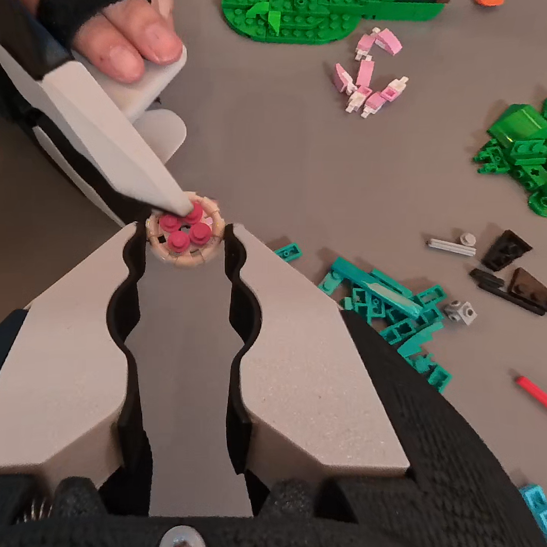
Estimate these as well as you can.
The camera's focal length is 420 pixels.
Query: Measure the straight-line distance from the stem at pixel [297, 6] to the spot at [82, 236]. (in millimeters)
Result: 206
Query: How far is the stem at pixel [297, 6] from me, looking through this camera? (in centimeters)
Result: 27.9
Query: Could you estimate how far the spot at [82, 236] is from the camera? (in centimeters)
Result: 22.3
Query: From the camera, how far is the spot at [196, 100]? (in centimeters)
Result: 26.2
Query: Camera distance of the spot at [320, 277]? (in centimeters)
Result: 23.7
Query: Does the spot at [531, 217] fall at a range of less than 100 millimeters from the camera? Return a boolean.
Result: False
